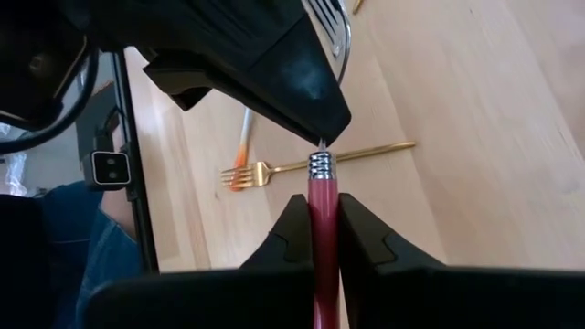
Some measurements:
<question>Please determine whether the thin all-gold fork at (x=261, y=173) is closer to the camera than the point at (x=517, y=220).</question>
<answer>no</answer>
<question>distance camera the point at (x=142, y=200)</question>
<answer>39.6 cm</answer>
<question>nearer the camera? the point at (x=290, y=62) or the point at (x=523, y=156)</question>
<answer>the point at (x=290, y=62)</answer>
<question>Find the distance between the point at (x=526, y=54) and the camera.</question>
<answer>19.9 cm</answer>
<question>How far into the scene is the point at (x=28, y=72), counting from the camera?</question>
<answer>10.8 cm</answer>
